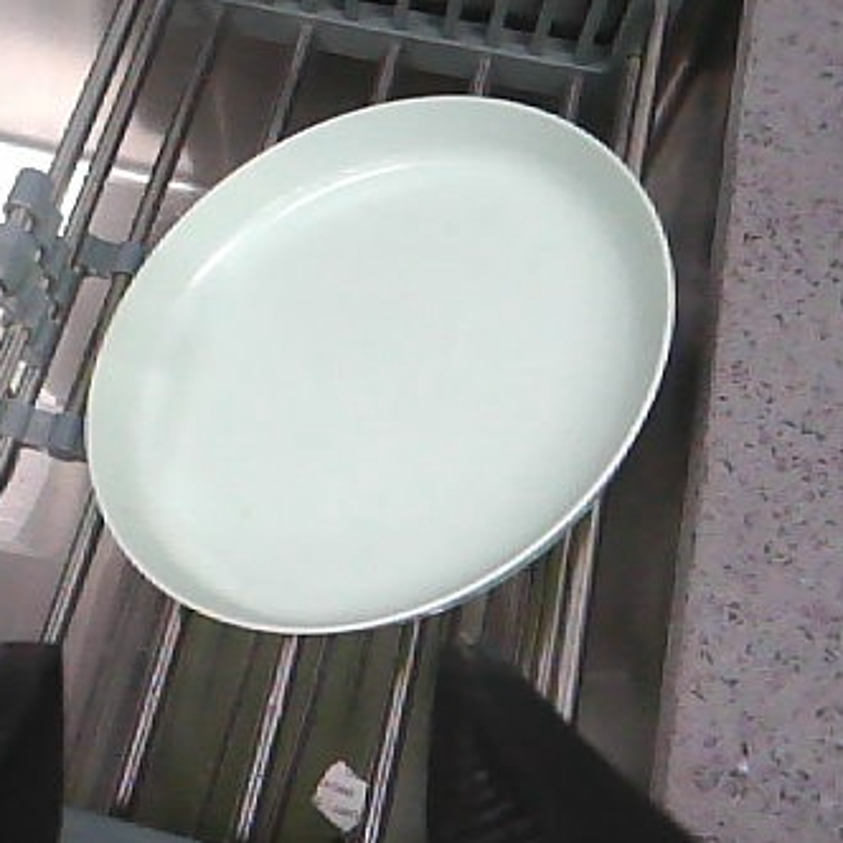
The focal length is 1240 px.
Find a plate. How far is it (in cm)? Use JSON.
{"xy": [384, 359], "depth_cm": 37.6}
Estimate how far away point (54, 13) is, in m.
0.510
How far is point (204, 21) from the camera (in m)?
0.480
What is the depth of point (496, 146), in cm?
38.6
